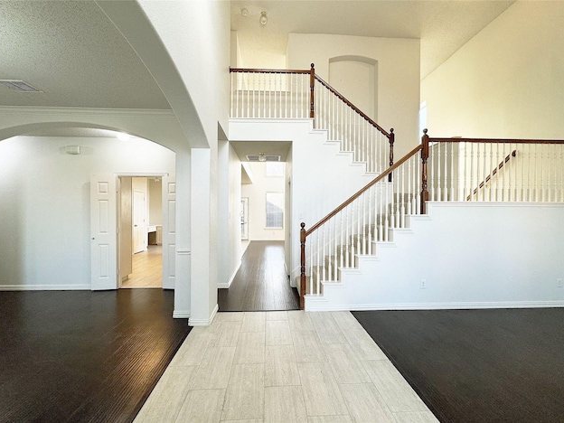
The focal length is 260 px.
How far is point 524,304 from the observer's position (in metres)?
3.92

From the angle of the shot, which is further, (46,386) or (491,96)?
(491,96)

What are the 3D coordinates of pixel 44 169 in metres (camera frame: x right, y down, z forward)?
(-4.30, -0.76, 4.74)

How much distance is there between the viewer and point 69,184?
4.78 metres

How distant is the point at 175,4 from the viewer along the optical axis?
2.07 m

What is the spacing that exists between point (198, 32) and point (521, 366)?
454 cm

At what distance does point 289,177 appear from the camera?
5.68 meters

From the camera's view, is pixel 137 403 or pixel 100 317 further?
pixel 100 317

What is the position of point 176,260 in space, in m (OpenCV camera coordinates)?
(-1.50, 0.70, 3.73)

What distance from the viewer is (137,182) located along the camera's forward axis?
9.17 metres

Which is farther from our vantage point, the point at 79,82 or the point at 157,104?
the point at 157,104

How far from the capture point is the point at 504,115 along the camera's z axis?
17.8 ft

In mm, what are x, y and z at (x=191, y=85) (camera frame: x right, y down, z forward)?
(-869, -1207, 2509)

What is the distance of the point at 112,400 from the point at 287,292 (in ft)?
9.54

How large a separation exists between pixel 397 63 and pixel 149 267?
25.0 feet

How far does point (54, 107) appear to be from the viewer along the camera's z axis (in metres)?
3.48

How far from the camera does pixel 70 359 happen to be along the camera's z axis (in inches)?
100

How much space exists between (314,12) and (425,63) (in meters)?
3.81

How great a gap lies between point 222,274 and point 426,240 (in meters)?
3.43

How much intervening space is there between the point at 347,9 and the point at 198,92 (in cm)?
422

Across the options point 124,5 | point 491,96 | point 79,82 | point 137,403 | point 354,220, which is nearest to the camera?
point 124,5

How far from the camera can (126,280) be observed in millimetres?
5268

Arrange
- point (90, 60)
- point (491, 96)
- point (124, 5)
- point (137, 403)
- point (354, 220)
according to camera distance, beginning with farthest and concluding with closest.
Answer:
point (491, 96), point (354, 220), point (90, 60), point (137, 403), point (124, 5)
